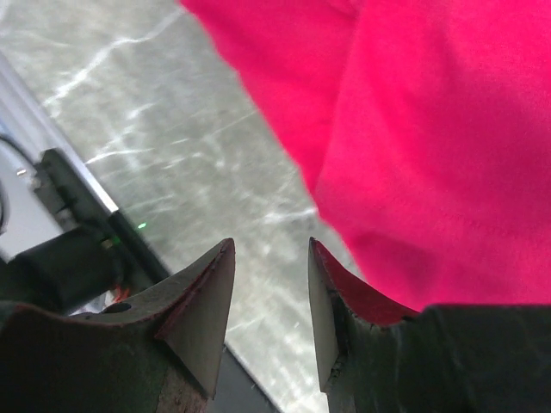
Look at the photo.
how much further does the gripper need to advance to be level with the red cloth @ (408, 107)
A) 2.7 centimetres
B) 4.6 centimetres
B
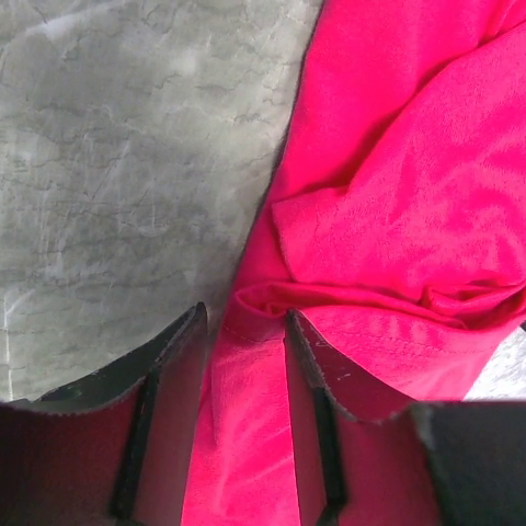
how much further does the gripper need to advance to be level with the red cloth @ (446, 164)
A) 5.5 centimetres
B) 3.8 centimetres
A
